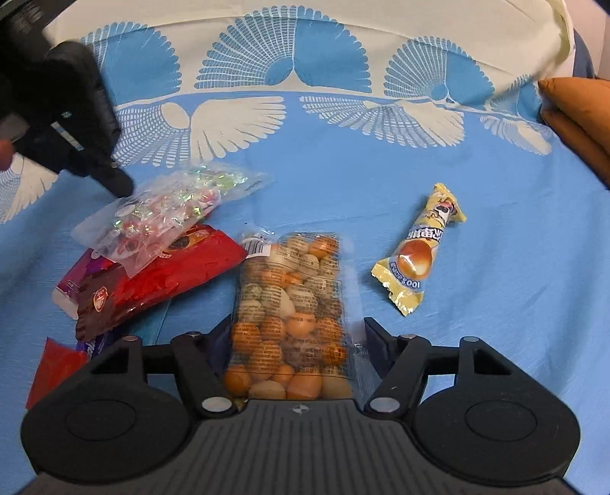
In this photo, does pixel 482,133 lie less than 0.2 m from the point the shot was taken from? No.
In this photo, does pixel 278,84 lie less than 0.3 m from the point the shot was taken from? No.
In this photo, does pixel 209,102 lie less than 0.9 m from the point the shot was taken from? Yes.
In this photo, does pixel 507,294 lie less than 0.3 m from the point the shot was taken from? Yes.
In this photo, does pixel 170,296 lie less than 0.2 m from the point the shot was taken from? Yes.
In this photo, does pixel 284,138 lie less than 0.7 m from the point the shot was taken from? Yes.
